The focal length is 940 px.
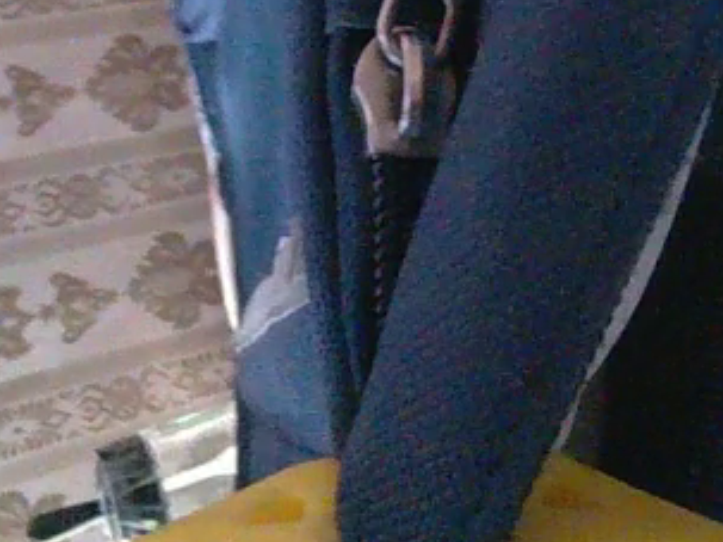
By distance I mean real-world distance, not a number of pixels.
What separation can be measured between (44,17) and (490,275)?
61.9cm

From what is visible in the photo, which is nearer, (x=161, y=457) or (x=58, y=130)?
(x=161, y=457)

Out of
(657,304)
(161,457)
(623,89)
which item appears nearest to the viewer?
(623,89)

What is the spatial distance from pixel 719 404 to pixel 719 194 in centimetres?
2.6

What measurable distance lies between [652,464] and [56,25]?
593 millimetres

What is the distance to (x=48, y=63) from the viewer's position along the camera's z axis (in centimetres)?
62.4

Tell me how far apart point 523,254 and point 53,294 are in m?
0.608

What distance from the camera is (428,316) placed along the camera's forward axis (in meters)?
0.072

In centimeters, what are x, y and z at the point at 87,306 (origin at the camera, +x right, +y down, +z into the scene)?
(-18.5, 2.3, 64.5)

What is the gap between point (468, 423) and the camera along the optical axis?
0.071m

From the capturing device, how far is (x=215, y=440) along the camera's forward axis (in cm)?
52.8

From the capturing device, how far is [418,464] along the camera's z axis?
72mm

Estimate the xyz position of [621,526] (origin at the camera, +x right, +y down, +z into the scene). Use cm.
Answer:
(2.1, 2.0, 7.6)

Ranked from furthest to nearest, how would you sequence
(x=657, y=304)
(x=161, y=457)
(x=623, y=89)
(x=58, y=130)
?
(x=58, y=130), (x=161, y=457), (x=657, y=304), (x=623, y=89)

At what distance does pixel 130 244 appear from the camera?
65.3 centimetres

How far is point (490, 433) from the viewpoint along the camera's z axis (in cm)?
7.1

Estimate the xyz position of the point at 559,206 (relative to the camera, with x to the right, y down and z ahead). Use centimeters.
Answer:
(1.5, -0.5, 6.8)

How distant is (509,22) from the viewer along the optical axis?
0.069 meters

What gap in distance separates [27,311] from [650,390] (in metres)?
0.574

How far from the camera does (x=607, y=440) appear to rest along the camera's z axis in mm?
119

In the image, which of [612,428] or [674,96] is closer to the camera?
[674,96]

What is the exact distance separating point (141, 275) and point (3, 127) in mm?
135

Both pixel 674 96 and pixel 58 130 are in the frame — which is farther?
pixel 58 130
